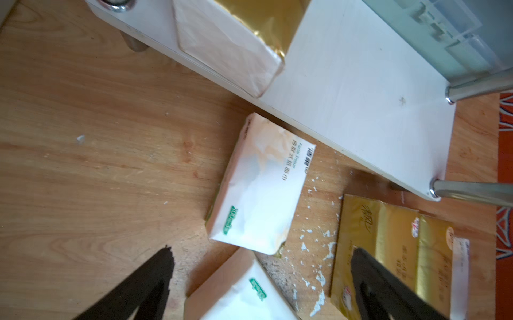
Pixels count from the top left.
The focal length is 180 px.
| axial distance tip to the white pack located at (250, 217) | 7.8 cm |
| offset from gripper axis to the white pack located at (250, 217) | Left 1.0 cm and down 5.2 cm |
